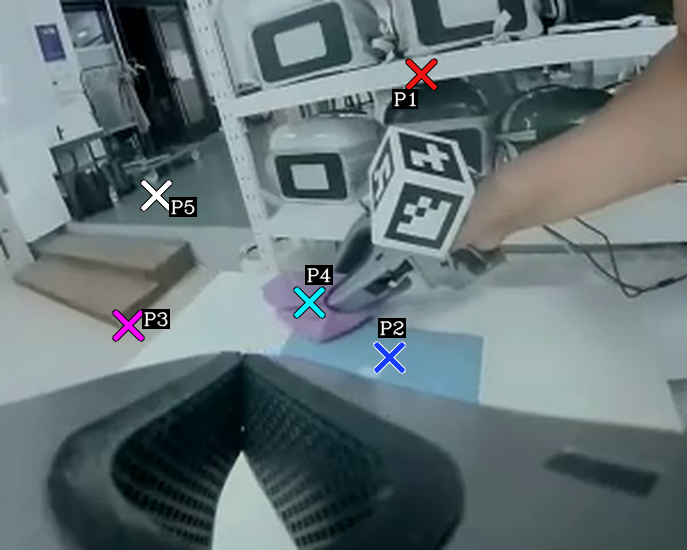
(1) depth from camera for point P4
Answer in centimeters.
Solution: ~38.5 cm.
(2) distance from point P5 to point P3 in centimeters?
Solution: ~169.0 cm.
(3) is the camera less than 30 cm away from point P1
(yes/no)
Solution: No.
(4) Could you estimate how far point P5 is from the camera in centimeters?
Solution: ~292.8 cm.
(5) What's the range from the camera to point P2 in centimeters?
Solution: ~38.6 cm.
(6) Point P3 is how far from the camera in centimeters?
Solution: ~176.6 cm.
